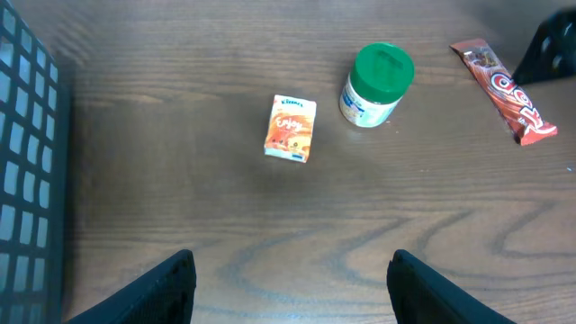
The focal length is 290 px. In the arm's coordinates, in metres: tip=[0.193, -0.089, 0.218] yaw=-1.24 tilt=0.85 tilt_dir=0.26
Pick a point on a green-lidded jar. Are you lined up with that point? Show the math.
Green-lidded jar: pixel (381, 76)
Going straight down, the gripper lands at: (271, 277)
Gap right in the image ≈ 0.108 m
Gap up in the image ≈ 0.198 m
Image right, in the arm's axes = (cos(yaw), sin(yaw)) = (cos(-1.24), sin(-1.24)) = (0.325, -0.946)
Image up, in the arm's axes = (-sin(yaw), cos(yaw)) = (0.946, 0.325)
Move = gap right × image right + gap up × image up = 0.108 × (0.325, -0.946) + 0.198 × (0.946, 0.325) = (0.222, -0.038) m
Goal = tip + move = (0.193, -0.089) + (0.222, -0.038) = (0.415, -0.127) m
Length of the move = √(0.222² + (-0.038)²) = 0.225 m
Lined up (within 0.02 m)? 0.225 ≥ 0.02, so no
